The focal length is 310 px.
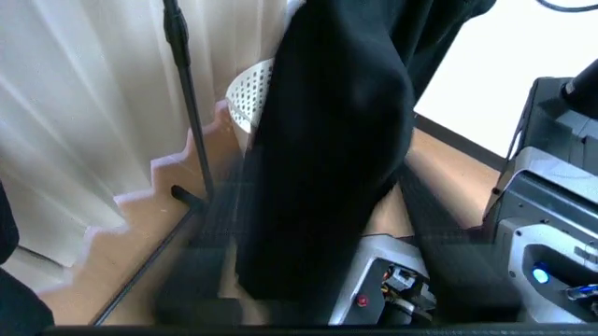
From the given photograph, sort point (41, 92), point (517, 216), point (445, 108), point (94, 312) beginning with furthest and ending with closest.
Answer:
point (445, 108)
point (94, 312)
point (41, 92)
point (517, 216)

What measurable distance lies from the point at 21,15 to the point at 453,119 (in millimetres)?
1558

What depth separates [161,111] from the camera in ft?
3.260

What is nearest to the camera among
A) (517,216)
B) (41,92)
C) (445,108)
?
(517,216)

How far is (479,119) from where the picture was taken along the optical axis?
1391 mm

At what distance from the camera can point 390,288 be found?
0.978 meters

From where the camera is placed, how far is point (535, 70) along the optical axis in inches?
44.25

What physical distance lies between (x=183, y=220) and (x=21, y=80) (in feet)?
2.248

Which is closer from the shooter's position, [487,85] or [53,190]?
[53,190]

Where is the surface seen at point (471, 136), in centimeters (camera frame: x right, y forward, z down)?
(85.3, 148.4, -15.2)

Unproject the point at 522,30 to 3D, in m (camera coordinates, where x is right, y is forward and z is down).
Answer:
(0.788, 1.052, -0.482)

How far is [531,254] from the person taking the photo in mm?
389

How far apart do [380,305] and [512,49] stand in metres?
1.036

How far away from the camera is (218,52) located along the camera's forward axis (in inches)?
44.69

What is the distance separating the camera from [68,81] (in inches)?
25.50

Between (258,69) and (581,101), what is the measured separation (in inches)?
38.32

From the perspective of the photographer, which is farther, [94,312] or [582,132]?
[94,312]

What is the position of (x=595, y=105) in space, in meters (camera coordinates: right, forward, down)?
(0.477, 0.482, -0.100)

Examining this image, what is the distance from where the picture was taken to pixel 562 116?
503mm

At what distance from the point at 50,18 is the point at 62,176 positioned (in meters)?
0.398

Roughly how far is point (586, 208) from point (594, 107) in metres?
0.181

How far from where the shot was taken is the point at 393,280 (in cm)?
96.5

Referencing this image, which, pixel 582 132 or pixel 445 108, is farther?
pixel 445 108
